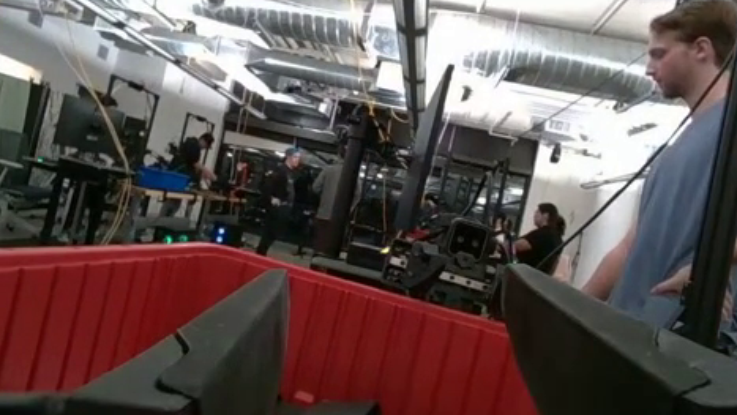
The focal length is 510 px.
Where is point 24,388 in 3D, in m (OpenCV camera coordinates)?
(-0.242, 0.128, 0.348)

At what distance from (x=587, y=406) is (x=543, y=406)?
0.014 m

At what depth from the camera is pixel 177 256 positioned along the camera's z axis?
0.539 meters

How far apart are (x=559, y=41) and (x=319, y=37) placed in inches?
84.25

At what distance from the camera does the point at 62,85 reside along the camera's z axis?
17.506 ft

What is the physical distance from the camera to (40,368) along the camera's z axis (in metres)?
0.361

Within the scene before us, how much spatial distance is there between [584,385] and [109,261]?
42.6 cm

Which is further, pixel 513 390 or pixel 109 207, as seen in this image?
pixel 109 207

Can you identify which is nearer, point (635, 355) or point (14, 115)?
point (635, 355)

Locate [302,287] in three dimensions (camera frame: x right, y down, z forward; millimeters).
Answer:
(-78, 93, 592)

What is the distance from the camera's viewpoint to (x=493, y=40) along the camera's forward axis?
172.62 inches

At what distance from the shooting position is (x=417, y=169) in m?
1.321

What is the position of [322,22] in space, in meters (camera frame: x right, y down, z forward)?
(-0.426, -1.694, 4.620)

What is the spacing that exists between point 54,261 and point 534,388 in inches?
14.40

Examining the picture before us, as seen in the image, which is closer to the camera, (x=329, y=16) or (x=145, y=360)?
(x=145, y=360)

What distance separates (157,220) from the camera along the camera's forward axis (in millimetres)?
4731

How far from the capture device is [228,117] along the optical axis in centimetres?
591.2

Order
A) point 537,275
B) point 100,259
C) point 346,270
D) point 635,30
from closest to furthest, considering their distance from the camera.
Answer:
point 537,275
point 100,259
point 346,270
point 635,30

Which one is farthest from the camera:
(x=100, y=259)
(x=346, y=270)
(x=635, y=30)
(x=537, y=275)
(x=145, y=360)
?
(x=635, y=30)

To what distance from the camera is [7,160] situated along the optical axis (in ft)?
15.381

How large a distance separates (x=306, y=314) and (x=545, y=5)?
4.222m

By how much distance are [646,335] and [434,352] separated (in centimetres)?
48.8

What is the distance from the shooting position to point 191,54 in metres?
5.523
